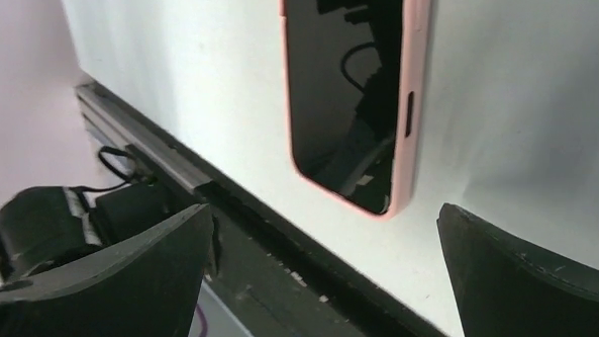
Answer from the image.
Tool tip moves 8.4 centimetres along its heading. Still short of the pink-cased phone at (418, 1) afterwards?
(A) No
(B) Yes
(A)
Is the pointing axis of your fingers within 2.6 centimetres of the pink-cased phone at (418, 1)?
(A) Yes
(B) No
(B)
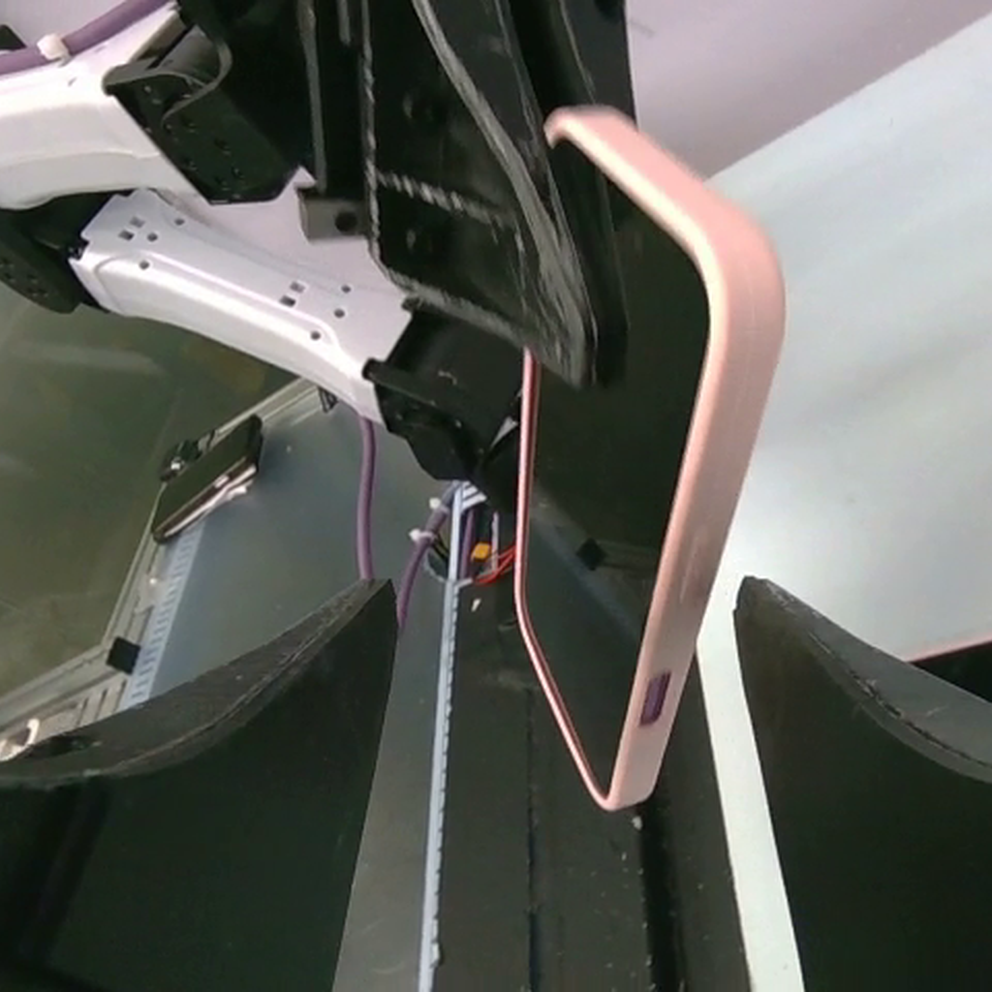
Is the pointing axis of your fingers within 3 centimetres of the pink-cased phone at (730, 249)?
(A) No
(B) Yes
(A)
